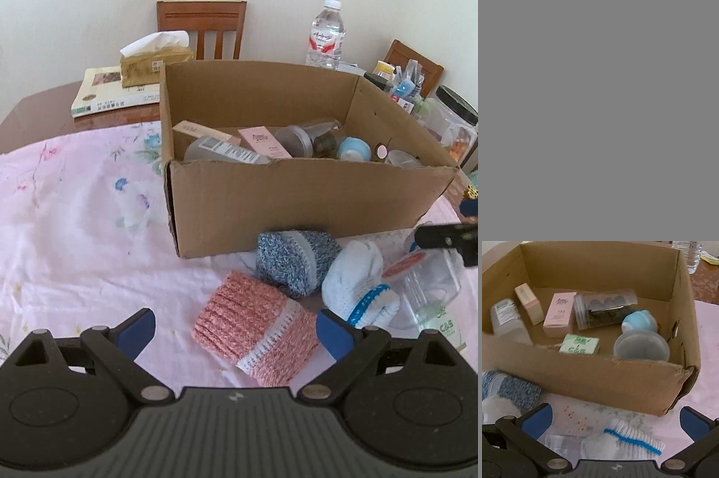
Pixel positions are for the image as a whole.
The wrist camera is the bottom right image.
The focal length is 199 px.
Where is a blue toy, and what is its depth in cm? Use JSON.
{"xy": [640, 322], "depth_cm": 25.0}
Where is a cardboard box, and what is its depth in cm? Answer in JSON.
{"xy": [597, 377], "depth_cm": 16.4}
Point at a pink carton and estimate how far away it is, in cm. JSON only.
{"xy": [560, 314], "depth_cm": 27.7}
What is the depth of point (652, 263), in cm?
28.2
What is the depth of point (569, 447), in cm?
19.9
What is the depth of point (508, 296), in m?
0.301
